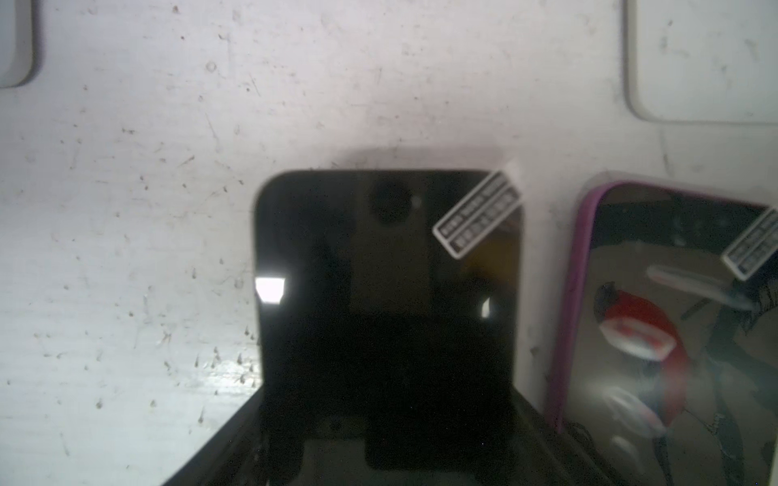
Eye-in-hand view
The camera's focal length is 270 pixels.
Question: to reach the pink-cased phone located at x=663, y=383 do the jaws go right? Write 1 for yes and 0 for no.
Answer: 1

